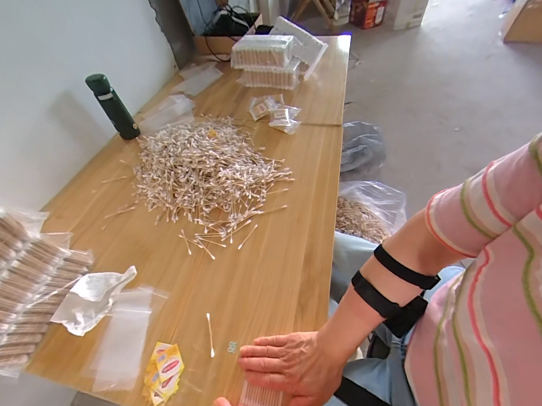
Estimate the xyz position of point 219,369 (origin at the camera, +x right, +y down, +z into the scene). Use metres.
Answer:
(-0.090, 0.291, 0.406)

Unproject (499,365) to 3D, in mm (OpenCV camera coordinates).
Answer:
(176, 125, 179)

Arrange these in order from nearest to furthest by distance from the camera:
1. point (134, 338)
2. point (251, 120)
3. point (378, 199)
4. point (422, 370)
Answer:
point (422, 370), point (134, 338), point (251, 120), point (378, 199)

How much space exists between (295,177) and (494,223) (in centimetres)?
48.2

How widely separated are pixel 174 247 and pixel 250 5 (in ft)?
7.810

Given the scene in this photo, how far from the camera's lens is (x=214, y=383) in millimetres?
395

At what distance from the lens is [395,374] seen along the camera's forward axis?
361mm

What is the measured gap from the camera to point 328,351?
1.175ft

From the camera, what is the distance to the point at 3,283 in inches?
15.25

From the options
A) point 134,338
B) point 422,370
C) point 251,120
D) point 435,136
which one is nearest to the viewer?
point 422,370

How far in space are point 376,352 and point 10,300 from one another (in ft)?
2.190

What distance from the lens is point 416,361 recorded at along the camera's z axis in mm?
307

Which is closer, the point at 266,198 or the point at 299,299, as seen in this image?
the point at 299,299

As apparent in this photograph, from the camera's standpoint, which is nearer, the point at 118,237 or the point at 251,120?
the point at 118,237

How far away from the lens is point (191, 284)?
19.75 inches

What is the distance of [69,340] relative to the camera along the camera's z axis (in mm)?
467

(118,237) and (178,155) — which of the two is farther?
(178,155)

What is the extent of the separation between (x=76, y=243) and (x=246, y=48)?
846mm

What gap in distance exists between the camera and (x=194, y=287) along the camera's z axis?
1.630 ft

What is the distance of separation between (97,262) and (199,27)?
118.2 centimetres

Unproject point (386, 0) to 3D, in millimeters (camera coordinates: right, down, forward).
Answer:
(945, -1652, 1900)

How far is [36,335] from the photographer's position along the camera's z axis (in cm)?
45.8

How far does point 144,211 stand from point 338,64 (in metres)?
1.134
